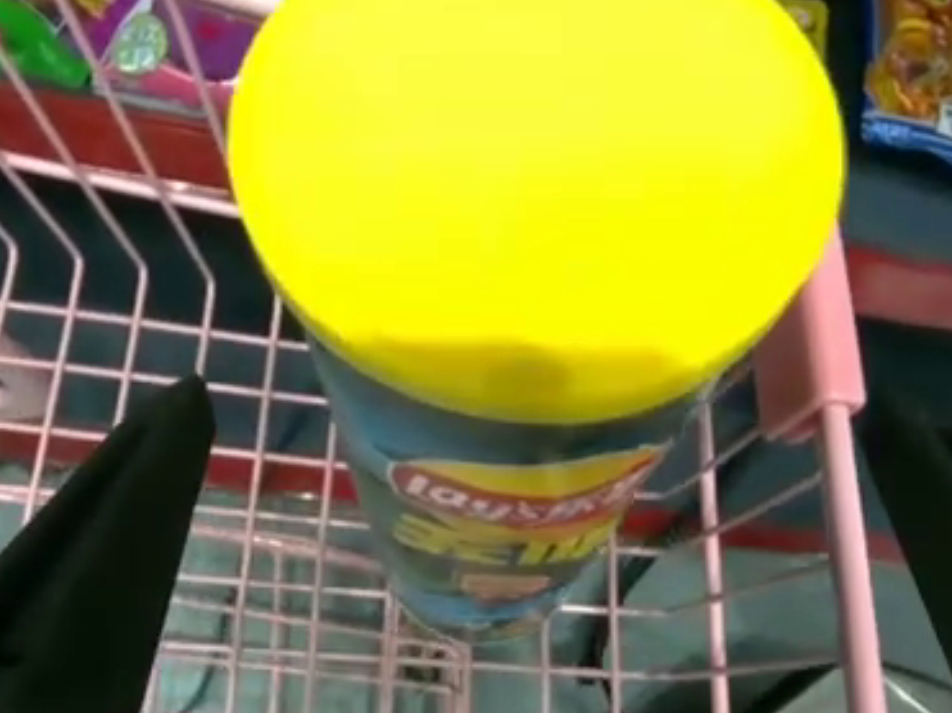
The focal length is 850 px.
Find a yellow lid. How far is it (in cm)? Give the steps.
Pixel: (540, 142)
Endpoints: (239, 197), (837, 197)
Apparent span = 837 - 239 = 598 px
True span ≈ 6.6 cm
Depth = focal length × true span / apparent span = 850 × 6.6 / 598 = 9.4 cm
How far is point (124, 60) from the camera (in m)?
0.407
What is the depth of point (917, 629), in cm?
101.8
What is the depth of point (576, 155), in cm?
9.3
